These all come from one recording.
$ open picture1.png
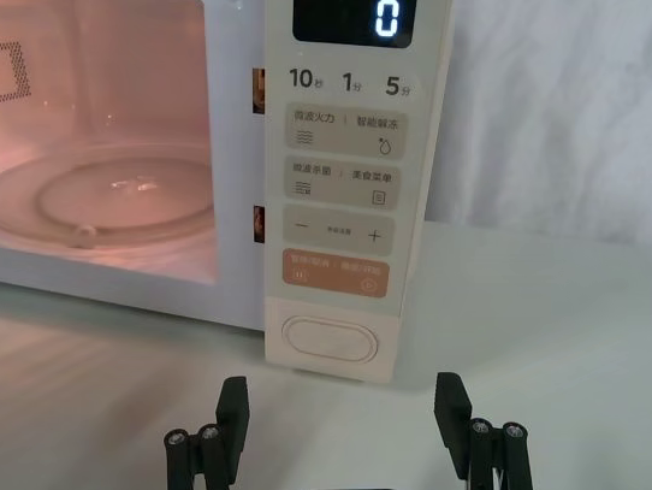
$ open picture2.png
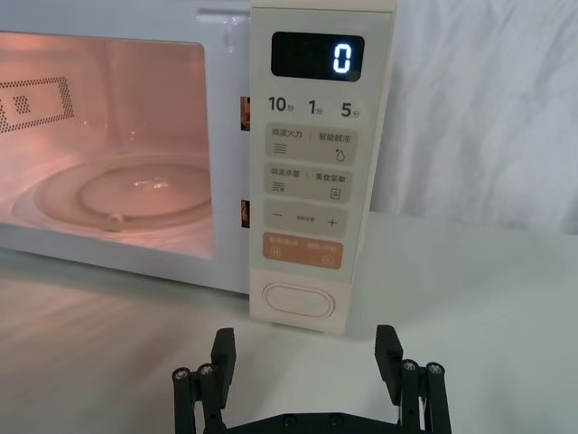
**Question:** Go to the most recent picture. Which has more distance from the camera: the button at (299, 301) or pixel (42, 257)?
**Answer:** Pixel (42, 257).

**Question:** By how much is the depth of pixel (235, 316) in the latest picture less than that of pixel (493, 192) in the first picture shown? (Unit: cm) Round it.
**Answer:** 28 cm.

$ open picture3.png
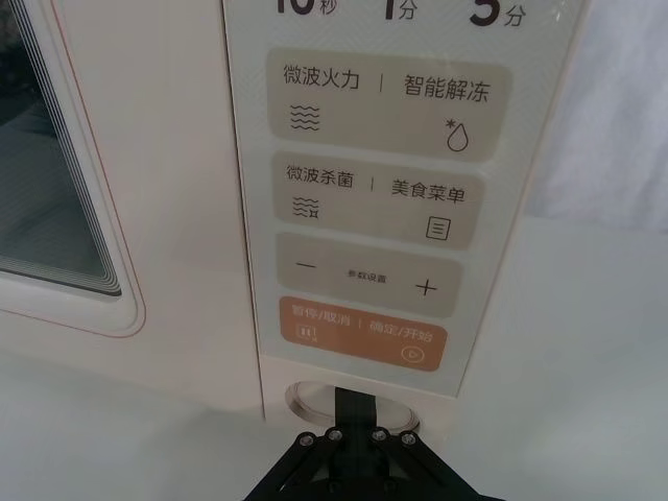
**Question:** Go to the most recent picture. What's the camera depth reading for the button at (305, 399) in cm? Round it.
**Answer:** About 18 cm.

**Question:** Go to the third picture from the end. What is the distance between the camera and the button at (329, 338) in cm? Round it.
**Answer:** About 28 cm.

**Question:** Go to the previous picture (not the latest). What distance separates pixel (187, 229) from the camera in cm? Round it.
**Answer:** About 36 cm.

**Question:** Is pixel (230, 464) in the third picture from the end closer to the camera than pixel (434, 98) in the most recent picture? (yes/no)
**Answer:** No.

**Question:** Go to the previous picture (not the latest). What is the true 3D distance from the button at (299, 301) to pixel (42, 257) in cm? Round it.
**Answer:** About 29 cm.

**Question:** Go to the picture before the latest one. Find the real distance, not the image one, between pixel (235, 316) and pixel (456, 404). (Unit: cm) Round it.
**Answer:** About 19 cm.

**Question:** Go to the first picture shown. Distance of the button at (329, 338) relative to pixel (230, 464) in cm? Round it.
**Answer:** About 14 cm.

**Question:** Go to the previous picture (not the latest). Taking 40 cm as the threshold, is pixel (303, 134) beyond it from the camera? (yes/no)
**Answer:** No.

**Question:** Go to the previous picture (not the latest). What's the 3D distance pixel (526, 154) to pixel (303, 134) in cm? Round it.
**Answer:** About 48 cm.

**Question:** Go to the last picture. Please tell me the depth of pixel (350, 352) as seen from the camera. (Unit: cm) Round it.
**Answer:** About 15 cm.

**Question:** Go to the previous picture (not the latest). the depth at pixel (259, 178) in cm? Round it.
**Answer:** About 24 cm.

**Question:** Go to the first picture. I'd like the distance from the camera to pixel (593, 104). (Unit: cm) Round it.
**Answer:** About 54 cm.

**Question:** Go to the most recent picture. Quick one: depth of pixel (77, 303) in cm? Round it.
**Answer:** About 18 cm.

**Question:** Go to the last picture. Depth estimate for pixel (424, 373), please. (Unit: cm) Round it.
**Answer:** About 15 cm.

